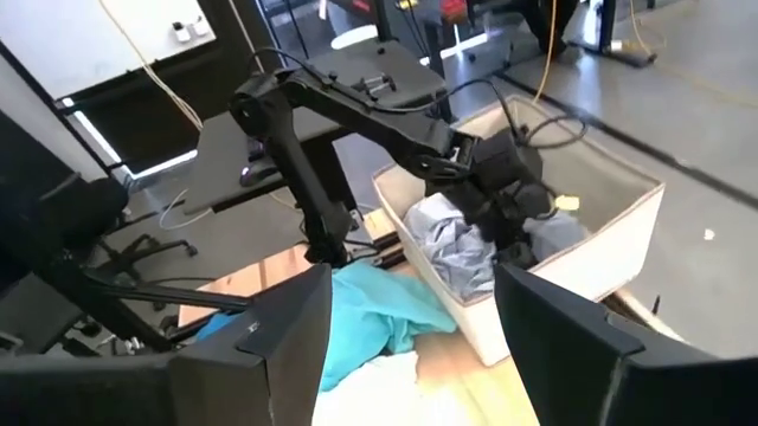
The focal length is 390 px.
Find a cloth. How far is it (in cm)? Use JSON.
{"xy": [387, 309], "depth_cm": 59.9}
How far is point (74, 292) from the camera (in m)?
0.58
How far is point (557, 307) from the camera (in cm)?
7.8
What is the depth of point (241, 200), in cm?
107.1
